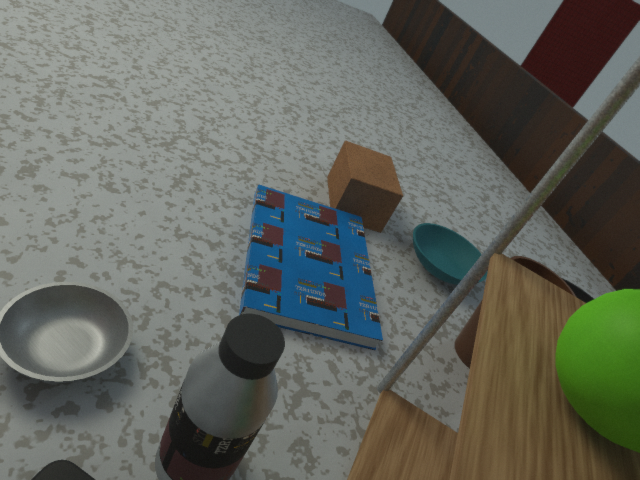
Please report the distance between the lens and the bottle near x=222, y=402. Answer: 9.3 in.
checking depth order, the bowl near x=444, y=252 or the book near x=310, y=270 nearer the camera? Answer: The book.
Between the surface at x=541, y=226 and the surface at x=586, y=384, which is further from where the shot was taken? Answer: The surface at x=541, y=226.
Can you tell how far the box near x=364, y=185 is from the camera? Answer: 21.9 in.
From this vantage point, how far off is the surface at x=312, y=239? Answer: 20.0 in.
Between the surface at x=90, y=360 and the surface at x=546, y=373, which is nearer the lens? Answer: The surface at x=546, y=373.
is the camera less than 20 in away from the surface at x=334, y=476
Reply YES or NO. Answer: YES.
Find the depth of the surface at x=315, y=302. Answer: 17.2 in.
